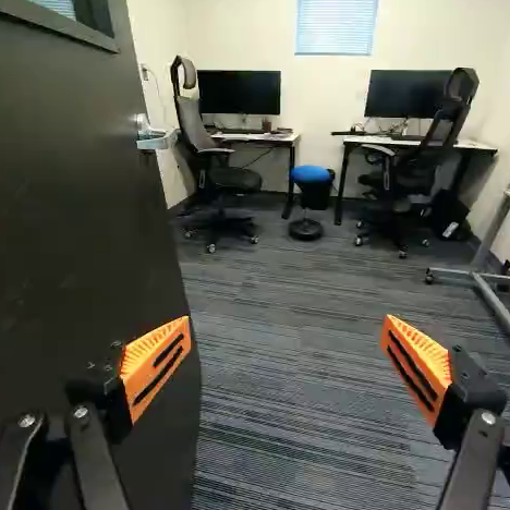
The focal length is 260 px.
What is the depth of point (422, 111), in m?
2.336
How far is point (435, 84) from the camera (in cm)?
221.3
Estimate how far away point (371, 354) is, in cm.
131.0
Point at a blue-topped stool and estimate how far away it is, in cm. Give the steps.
Location: (314, 181)
Edges: (300, 238), (315, 166)
Size in the image = √((315 − 300)² + (238 − 166)²) = 74 px
True size ≈ 60.6 cm
Depth = focal length × true size ÷ size in the image = 260 × 60.6 ÷ 74 = 212.9 cm
